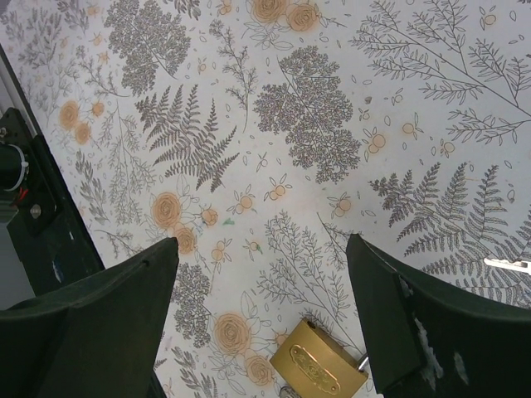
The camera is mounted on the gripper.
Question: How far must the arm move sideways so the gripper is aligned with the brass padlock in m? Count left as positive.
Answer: -0.038

